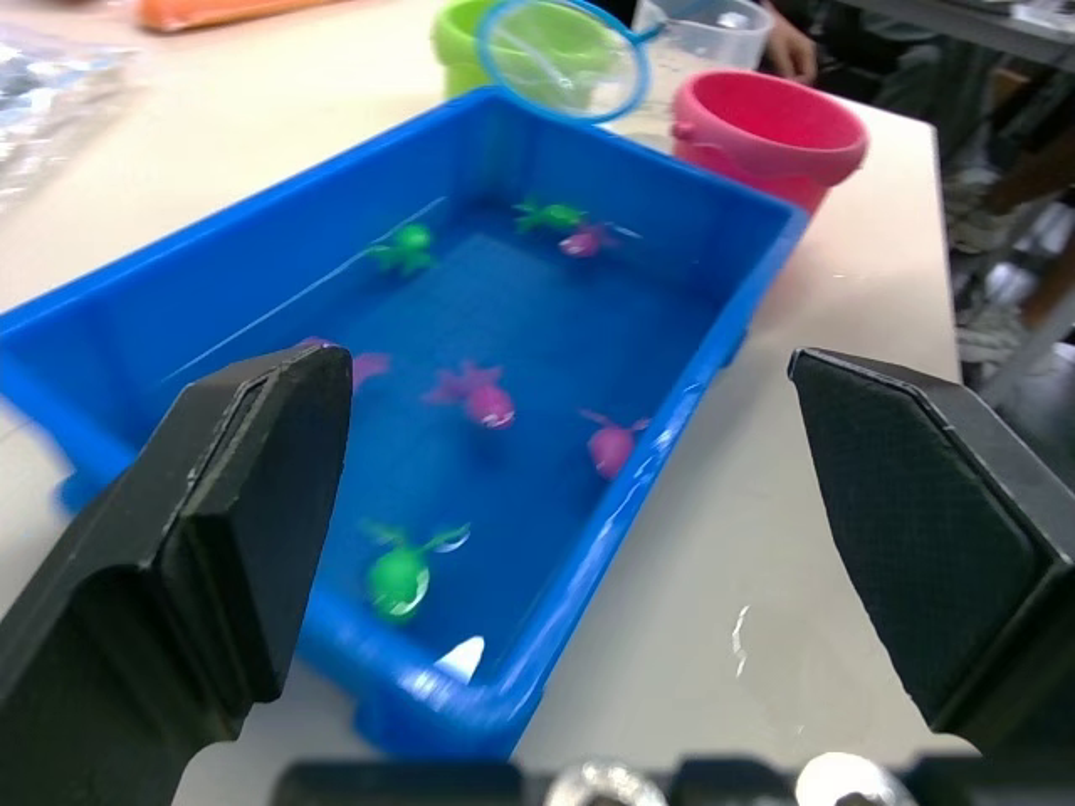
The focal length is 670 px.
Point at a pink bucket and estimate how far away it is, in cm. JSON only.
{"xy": [748, 141], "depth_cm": 35.1}
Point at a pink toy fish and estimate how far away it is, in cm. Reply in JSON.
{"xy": [487, 403], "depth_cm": 28.4}
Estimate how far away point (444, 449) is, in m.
0.263
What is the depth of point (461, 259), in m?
0.366
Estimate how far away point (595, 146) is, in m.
0.350
